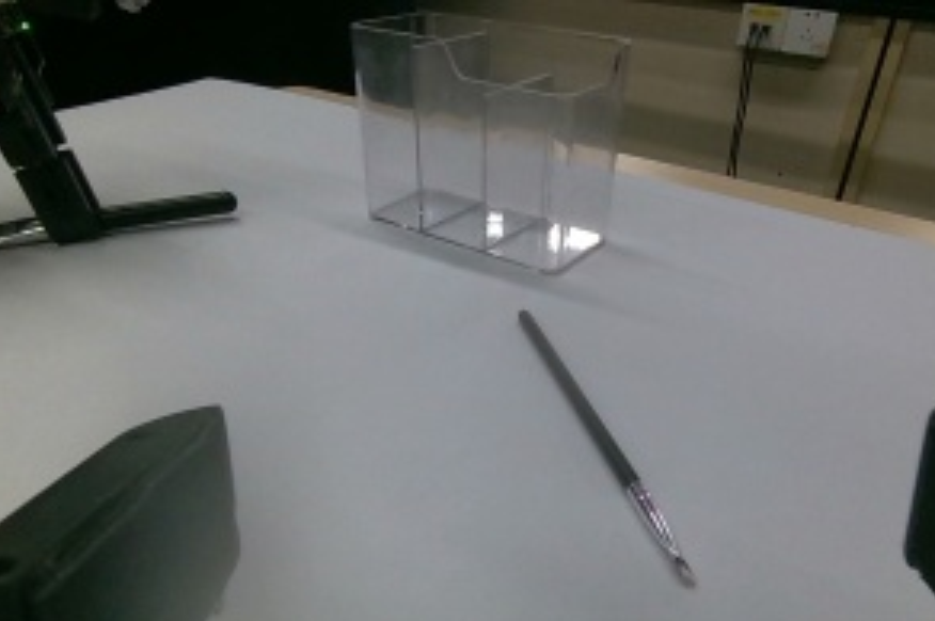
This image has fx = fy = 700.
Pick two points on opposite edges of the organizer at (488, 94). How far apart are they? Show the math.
Physical size ≈ 13.0 cm
Opposite edges: (363, 126), (611, 156)
Size in the image = √((611 − 363)² + (156 − 126)²) = 250 px
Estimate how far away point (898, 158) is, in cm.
130.5
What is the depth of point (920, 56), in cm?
121.4
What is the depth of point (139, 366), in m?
0.269
